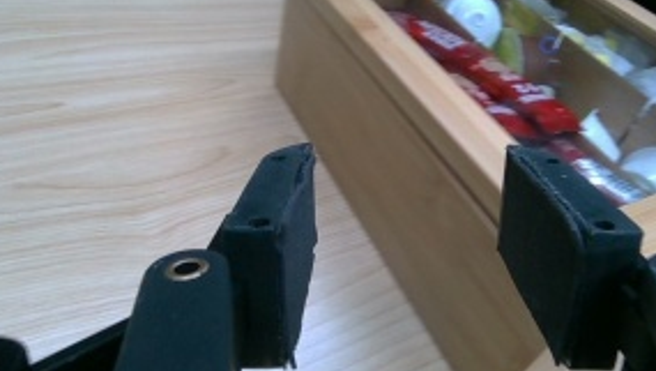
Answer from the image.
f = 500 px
Along the camera's viewing axis, pixel 12,47 is 31 centimetres out.
Measured from the camera, pixel 650,42 is 31 centimetres away.
The depth of pixel 447,321 is 21 centimetres.
